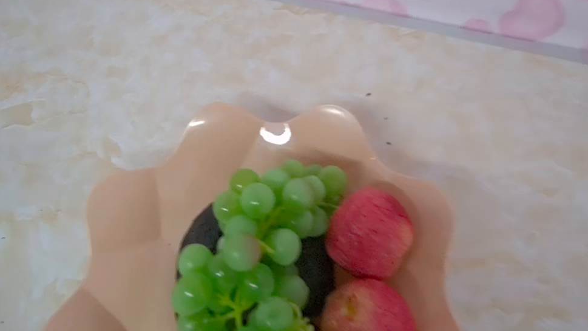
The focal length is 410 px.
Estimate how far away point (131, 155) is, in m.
0.37
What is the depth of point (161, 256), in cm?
29.9
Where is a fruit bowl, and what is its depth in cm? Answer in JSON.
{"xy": [128, 197], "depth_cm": 29.0}
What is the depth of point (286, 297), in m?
0.22
